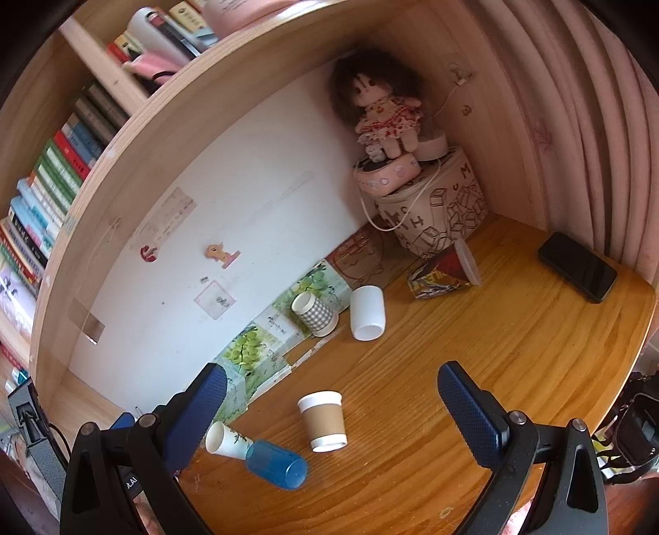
If the image is given a quarter turn counterclockwise, would the blue cup located at (268, 461) end up below or above the white paper cup located at (367, 301)?
=> below
To guard the white paper cup located at (367, 301) against a sideways collision with the blue cup located at (268, 461), on which side of the white paper cup located at (367, 301) should a bumper go, left or right?
=> left
